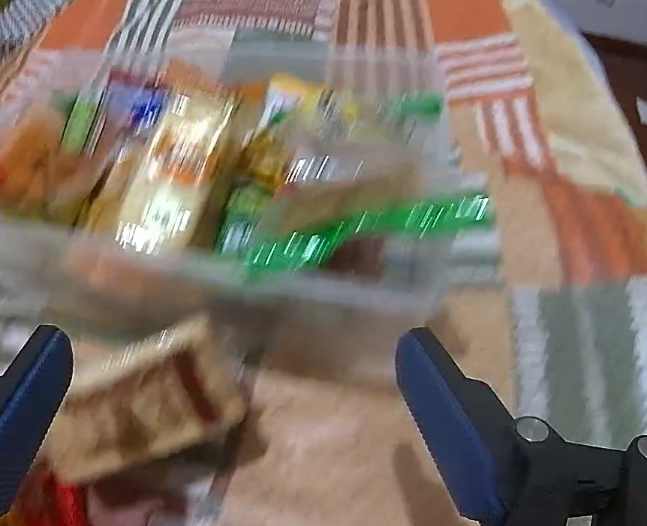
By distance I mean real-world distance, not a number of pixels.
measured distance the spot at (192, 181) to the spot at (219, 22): 39.9 centimeters
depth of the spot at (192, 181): 18.4 centimeters
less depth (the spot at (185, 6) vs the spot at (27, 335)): The spot at (27, 335)
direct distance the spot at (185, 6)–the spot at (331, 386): 52.7 centimeters
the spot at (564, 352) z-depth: 20.1 centimeters
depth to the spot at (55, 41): 52.1 centimeters
